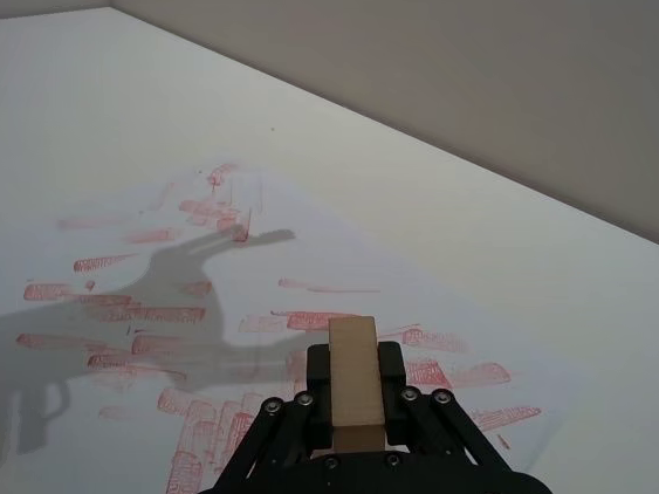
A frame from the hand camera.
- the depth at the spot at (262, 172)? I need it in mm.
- 363 mm
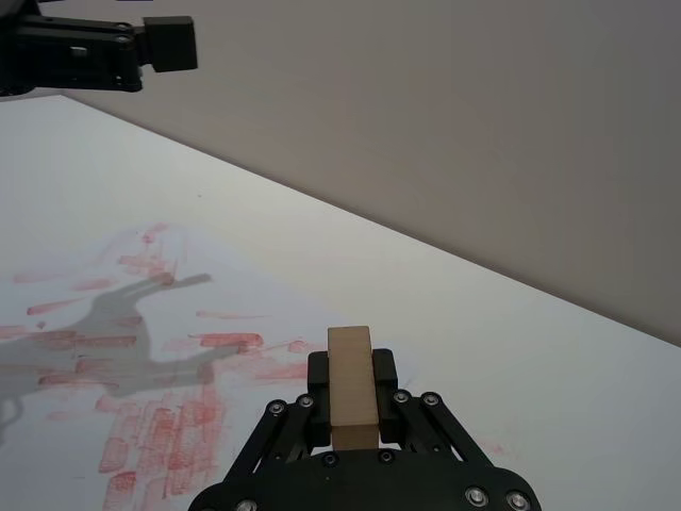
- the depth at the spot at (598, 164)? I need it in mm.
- 324 mm
